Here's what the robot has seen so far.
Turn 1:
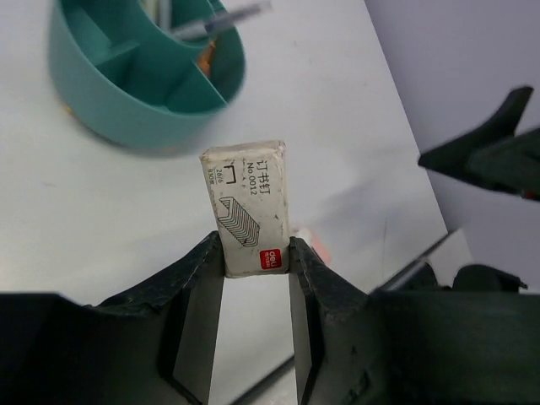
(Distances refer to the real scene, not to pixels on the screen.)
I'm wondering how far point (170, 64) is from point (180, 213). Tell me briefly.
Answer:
Roughly 13.7 centimetres in a straight line.
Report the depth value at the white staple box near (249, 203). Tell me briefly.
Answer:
13.1 centimetres or so.
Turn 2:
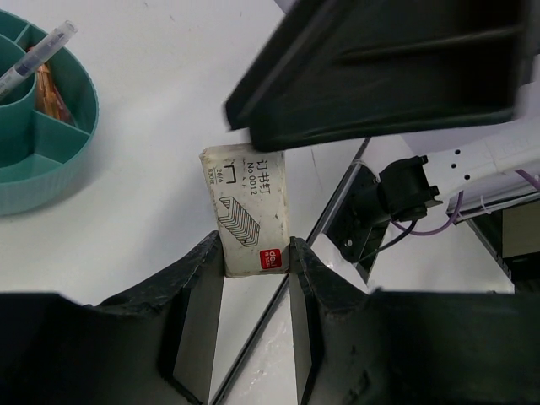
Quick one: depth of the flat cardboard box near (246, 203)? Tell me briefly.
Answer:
I'd estimate 12.8 centimetres.
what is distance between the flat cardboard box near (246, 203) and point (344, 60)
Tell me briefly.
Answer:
Somewhere around 6.1 centimetres.
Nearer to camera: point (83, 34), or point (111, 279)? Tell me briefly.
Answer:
Point (111, 279), I think.
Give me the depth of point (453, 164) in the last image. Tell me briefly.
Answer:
Close to 43.5 centimetres.
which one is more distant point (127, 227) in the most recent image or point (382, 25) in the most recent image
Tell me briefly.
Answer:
Point (127, 227) in the most recent image is further.
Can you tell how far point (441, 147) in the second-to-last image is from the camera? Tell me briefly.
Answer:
Estimated at 30.9 centimetres.
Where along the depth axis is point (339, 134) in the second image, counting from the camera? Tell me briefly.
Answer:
Depth: 10.5 centimetres.
